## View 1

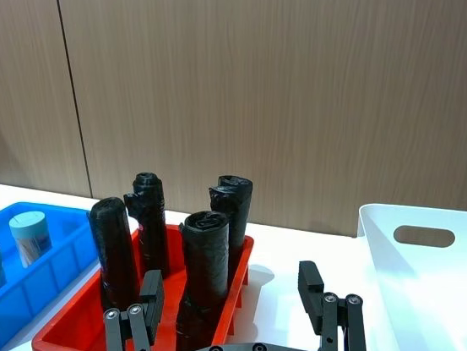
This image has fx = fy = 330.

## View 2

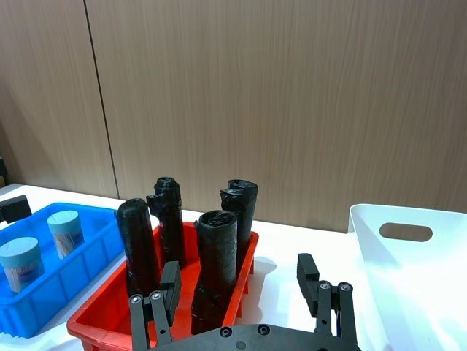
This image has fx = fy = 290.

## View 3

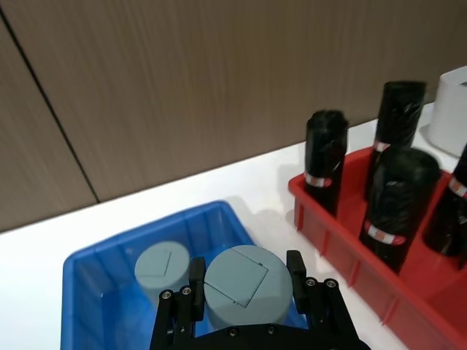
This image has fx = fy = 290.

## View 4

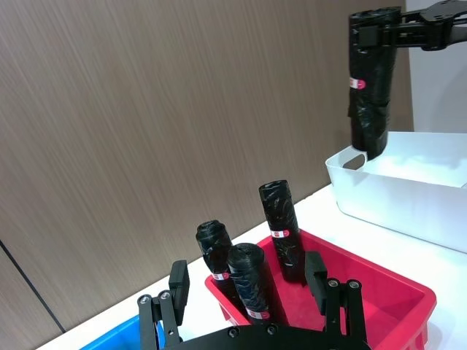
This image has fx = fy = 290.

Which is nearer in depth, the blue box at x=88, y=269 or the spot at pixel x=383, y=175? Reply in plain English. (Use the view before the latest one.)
The spot at pixel x=383, y=175 is closer.

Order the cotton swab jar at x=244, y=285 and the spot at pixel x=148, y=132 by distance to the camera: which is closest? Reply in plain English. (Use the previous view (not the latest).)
Looks like the cotton swab jar at x=244, y=285.

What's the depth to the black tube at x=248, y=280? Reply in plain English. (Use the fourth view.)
Roughly 29.1 cm from the viewpoint.

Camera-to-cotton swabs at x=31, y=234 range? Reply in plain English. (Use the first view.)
Approximately 48.4 cm.

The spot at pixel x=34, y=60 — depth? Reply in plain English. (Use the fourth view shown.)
I'd say 42.4 cm.

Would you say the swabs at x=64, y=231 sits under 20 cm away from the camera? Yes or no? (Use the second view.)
No

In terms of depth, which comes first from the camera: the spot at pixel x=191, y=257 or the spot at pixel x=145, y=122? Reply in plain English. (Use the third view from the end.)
The spot at pixel x=191, y=257.

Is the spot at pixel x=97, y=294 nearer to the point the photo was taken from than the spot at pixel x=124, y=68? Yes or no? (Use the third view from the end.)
Yes

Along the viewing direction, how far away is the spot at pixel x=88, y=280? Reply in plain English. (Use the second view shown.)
About 46.4 cm.

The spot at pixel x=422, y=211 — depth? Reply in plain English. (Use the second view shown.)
44.7 cm or so.

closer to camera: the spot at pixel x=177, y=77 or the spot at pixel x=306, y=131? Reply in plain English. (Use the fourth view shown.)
It looks like the spot at pixel x=177, y=77 is nearer.

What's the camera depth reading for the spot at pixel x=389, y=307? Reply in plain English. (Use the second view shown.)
The camera is 42.3 cm from the spot at pixel x=389, y=307.

